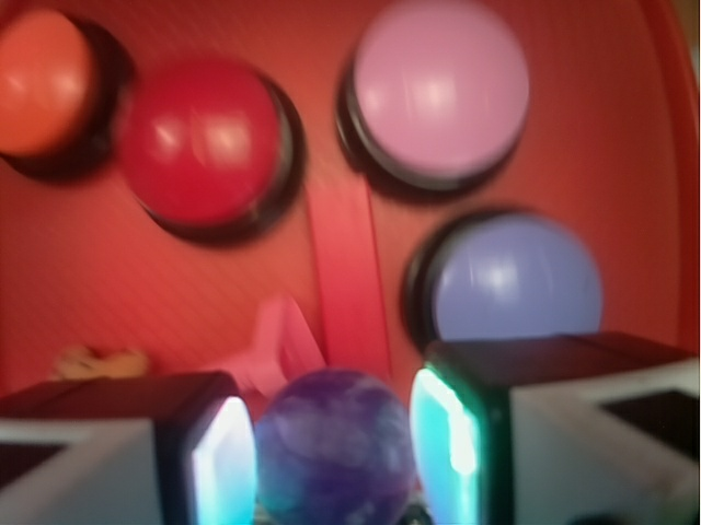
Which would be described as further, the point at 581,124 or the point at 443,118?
the point at 581,124

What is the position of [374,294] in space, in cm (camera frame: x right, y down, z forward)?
(1.8, 1.2, 15.9)

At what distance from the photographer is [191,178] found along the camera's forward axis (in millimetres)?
142

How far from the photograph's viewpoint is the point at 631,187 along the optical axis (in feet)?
0.55

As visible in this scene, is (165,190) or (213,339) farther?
(213,339)

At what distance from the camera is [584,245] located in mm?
170

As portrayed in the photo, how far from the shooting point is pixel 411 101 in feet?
0.45

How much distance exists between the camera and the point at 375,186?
169 mm

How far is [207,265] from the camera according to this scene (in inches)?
6.93

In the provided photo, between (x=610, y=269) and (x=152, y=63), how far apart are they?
0.25m

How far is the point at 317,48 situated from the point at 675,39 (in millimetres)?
191

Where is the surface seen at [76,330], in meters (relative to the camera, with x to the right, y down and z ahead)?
(-0.133, 0.033, 0.179)

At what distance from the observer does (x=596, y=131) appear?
169 millimetres

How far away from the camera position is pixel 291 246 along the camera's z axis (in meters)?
0.17

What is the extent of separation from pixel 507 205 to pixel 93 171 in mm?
206

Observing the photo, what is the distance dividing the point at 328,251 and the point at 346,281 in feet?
0.05

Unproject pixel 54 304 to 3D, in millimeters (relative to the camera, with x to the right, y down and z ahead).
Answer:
(-145, 19, 179)

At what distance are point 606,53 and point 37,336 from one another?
0.33 metres

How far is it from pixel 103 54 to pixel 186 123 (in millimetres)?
75

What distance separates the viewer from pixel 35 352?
0.18m

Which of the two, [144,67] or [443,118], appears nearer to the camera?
[443,118]
